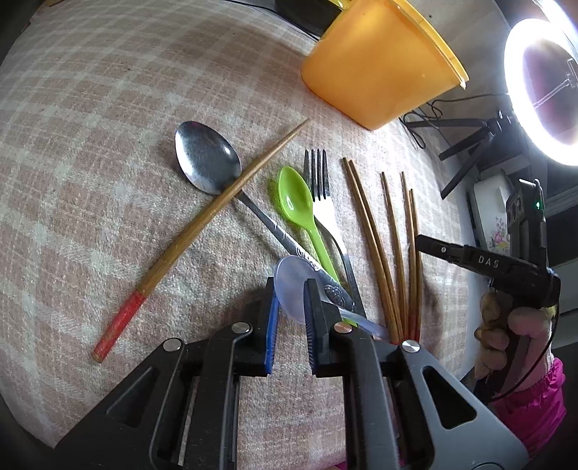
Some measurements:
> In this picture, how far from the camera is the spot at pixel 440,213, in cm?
Depth: 30.4 centimetres.
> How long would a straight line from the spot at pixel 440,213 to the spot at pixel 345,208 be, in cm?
I'd say 23.6 centimetres.
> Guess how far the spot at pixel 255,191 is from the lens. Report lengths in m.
Roughly 0.140 metres from the viewpoint.
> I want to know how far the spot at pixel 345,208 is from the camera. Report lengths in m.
About 0.179 metres.
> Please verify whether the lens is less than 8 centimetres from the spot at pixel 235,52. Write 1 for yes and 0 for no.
0
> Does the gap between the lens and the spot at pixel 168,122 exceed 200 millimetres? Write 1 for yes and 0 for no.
0
